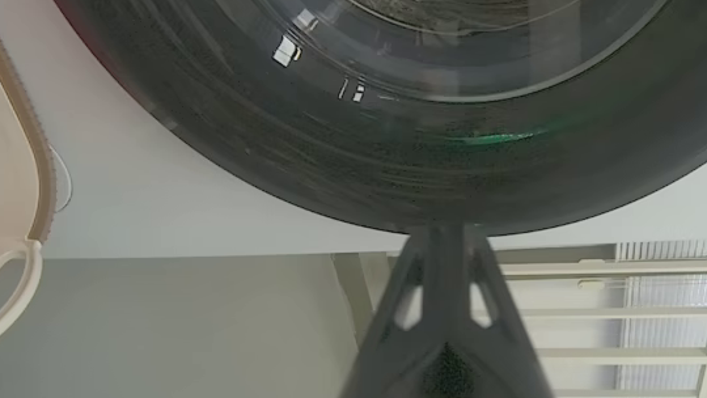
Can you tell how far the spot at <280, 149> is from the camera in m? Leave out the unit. 0.463
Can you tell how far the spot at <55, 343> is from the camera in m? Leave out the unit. 0.763
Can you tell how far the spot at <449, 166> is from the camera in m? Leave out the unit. 0.460
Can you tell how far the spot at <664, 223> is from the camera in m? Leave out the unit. 0.502
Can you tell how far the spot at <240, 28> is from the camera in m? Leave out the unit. 0.435
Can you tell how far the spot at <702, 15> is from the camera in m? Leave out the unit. 0.369
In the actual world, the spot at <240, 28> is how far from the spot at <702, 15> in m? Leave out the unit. 0.299
